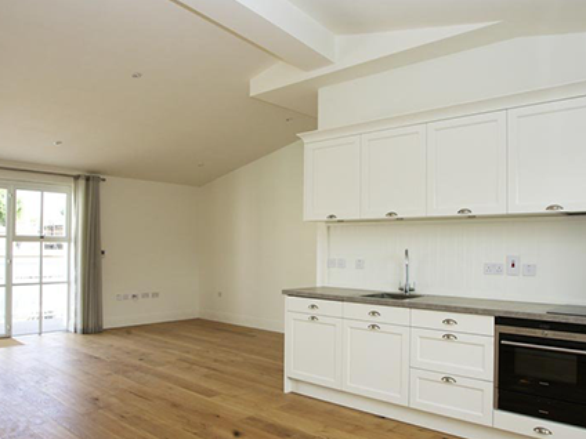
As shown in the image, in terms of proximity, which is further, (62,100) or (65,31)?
(62,100)

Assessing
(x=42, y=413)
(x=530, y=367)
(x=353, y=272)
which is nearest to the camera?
(x=530, y=367)

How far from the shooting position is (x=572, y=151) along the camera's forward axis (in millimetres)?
2992

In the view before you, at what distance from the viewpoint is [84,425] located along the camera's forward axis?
3.28m

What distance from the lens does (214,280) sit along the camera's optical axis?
832 centimetres

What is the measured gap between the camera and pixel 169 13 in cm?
347

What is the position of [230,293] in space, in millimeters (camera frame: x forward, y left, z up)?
(8010, 1109, -1303)

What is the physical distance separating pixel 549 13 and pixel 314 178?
83.1 inches

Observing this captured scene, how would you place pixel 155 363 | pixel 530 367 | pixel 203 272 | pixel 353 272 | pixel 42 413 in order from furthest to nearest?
pixel 203 272
pixel 155 363
pixel 353 272
pixel 42 413
pixel 530 367

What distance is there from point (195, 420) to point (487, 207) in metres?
2.66

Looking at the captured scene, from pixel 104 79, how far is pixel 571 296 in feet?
14.3

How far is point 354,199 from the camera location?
13.1 ft

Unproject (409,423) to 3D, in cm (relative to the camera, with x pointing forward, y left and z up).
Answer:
(343, -87, -153)

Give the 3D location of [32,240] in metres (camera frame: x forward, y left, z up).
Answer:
(6.68, 3.87, -0.32)

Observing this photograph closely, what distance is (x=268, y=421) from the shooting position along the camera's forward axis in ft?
11.2

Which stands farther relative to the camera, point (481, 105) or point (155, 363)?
point (155, 363)

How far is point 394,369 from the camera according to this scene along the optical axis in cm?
344

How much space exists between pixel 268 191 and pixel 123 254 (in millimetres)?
2642

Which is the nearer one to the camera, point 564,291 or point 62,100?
point 564,291

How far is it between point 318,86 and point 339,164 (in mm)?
929

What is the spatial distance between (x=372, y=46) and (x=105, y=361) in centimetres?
436

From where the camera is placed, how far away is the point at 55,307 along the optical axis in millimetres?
6967

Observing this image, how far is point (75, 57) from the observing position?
13.0ft
